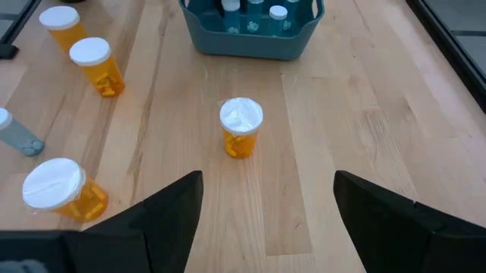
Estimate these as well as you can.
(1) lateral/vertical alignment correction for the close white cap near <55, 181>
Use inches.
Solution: 6.7 inches left, 2.0 inches down
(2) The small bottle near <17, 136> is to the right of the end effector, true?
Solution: No
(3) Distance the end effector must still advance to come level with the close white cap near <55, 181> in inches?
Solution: Approx. 3.2 inches
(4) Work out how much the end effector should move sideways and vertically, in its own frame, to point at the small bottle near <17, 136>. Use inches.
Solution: 10.0 inches left, 1.4 inches down
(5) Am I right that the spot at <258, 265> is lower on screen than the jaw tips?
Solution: Yes
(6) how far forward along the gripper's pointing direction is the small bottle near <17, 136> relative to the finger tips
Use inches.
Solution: Approx. 5.8 inches
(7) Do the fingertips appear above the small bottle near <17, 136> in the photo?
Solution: No
